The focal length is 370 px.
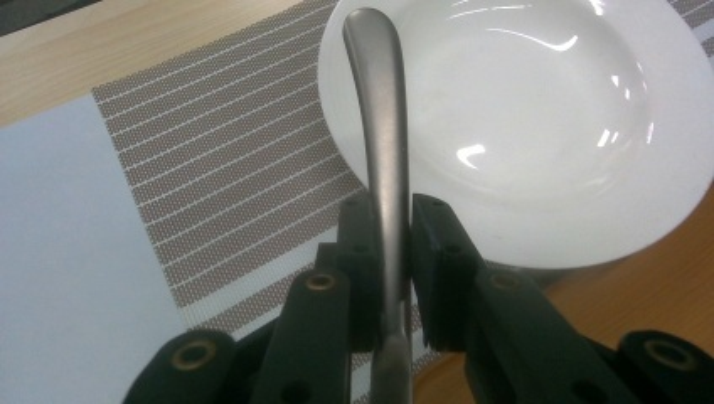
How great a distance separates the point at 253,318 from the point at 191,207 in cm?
7.0

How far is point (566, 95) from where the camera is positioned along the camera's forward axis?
0.717 feet

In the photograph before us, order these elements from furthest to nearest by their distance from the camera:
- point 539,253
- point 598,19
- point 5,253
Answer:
point 598,19 → point 5,253 → point 539,253

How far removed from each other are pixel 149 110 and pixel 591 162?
0.257 metres

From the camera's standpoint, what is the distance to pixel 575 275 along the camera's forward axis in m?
0.188

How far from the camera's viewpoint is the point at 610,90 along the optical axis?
0.694 ft

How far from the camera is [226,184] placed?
0.672 ft

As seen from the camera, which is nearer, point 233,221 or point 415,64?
point 233,221

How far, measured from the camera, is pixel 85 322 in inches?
7.02

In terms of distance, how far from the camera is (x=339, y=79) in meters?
0.190

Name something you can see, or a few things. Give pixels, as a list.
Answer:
- metal utensil handle (379, 127)

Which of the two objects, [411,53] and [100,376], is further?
[411,53]

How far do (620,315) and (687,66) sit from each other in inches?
5.49

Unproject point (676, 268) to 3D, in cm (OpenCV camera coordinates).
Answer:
(16.7, 3.5, 19.0)

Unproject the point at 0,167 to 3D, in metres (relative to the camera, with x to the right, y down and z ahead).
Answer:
(-0.201, -0.020, 0.204)

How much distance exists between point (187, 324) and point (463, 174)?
162mm

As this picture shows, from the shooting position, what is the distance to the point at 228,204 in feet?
0.659

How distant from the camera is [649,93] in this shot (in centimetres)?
20.0
